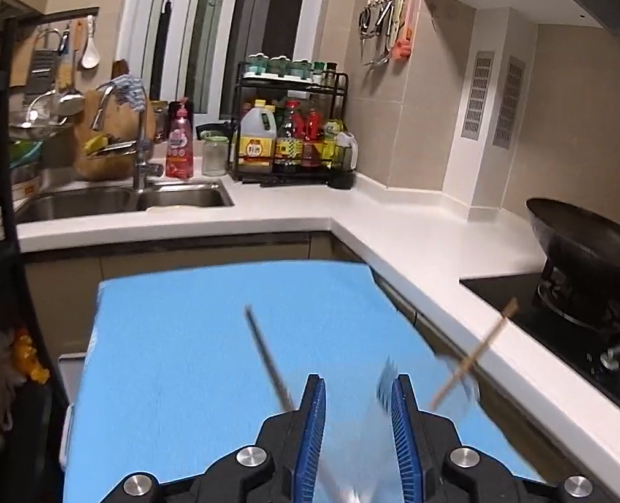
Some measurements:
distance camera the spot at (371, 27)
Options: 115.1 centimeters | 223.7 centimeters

115.1 centimeters

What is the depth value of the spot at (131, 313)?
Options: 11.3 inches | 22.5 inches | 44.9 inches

22.5 inches

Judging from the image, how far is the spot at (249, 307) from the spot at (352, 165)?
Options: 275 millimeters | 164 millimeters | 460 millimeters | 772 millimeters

772 millimeters

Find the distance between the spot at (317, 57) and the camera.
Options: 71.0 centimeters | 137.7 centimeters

137.7 centimeters

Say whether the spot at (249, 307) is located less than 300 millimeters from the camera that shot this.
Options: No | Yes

No

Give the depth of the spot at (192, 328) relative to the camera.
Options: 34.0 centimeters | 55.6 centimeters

55.6 centimeters

